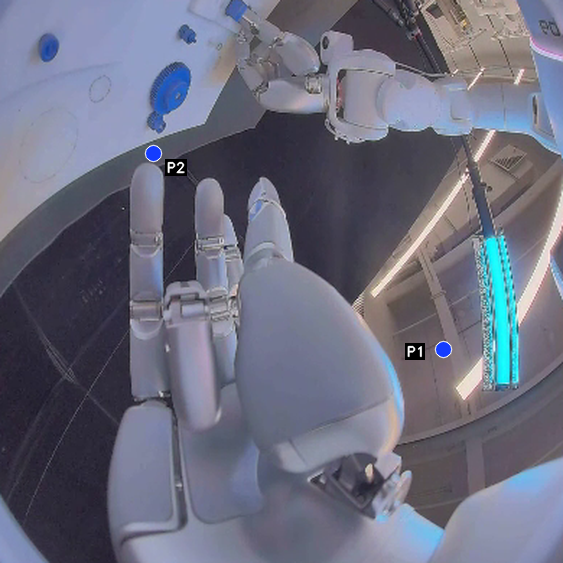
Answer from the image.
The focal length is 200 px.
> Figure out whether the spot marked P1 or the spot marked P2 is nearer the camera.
The spot marked P2
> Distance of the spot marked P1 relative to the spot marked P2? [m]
Approx. 3.286 meters
